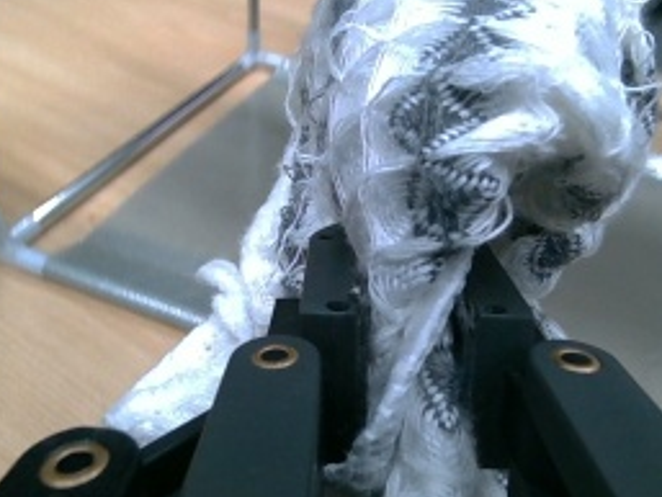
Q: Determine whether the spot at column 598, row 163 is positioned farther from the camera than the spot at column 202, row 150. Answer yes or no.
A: No
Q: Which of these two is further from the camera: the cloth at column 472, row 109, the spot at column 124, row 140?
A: The spot at column 124, row 140
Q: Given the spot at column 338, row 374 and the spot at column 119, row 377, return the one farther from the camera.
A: The spot at column 119, row 377
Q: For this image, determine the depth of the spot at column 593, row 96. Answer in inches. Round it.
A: 3 inches
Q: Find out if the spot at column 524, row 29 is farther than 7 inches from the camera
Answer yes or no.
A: No
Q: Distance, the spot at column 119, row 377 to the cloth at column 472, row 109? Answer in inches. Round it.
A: 8 inches
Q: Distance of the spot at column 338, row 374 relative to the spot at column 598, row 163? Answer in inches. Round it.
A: 2 inches
